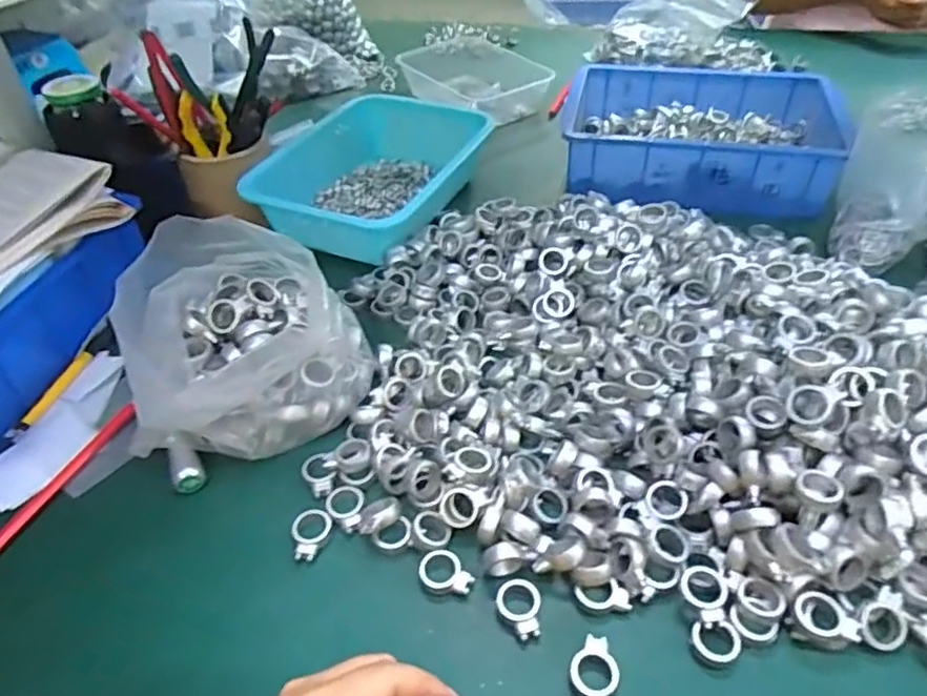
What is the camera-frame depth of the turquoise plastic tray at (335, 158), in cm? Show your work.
Opposite edges: (309, 249), (478, 110)
True size across the line of sight ~ 24.9 cm
Apparent size = sqrt((478 - 309)**2 + (249 - 110)**2) = 219 px
Focal length ~ 640 px
Depth = focal length * true size / apparent size = 640 * 24.9 / 219 = 72.8 cm
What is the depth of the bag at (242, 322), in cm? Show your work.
Opposite edges: (116, 340), (367, 340)
True size across the line of sight ~ 19.3 cm
Apparent size = 367 - 116 = 251 px
Depth = focal length * true size / apparent size = 640 * 19.3 / 251 = 49.2 cm
